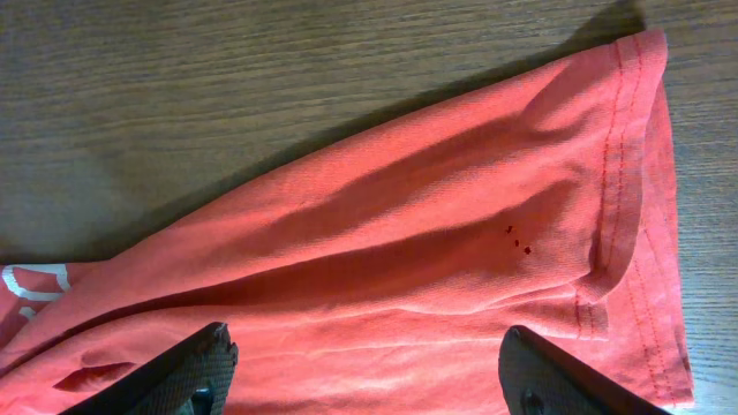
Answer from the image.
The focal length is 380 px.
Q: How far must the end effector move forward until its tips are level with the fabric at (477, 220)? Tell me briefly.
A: 0.095 metres or so.
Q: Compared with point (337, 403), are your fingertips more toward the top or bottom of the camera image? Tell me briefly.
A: The fingertips are closer to the top edge than point (337, 403).
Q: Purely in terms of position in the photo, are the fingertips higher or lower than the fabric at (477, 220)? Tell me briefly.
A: The fingertips are lower in the photo.
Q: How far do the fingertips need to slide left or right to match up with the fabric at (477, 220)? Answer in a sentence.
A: That's 0.055 metres to the right.
